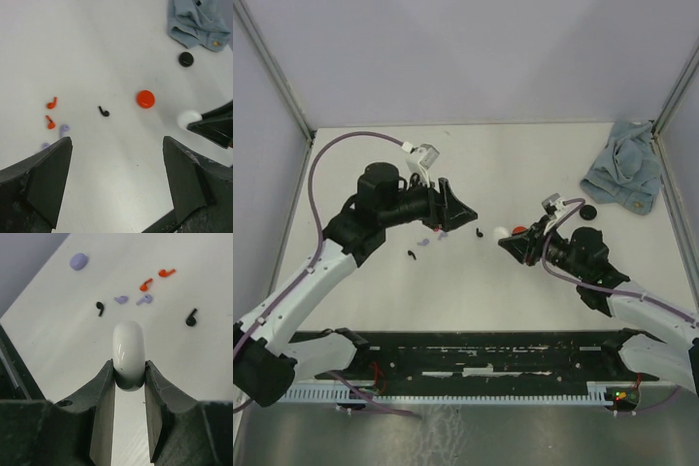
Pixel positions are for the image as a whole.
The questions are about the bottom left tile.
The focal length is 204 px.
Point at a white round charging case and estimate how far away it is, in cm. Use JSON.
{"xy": [128, 352], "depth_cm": 12.5}
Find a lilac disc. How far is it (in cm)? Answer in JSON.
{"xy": [78, 261], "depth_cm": 52.6}
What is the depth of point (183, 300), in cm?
34.3
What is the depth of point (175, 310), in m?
0.341
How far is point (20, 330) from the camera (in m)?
0.556
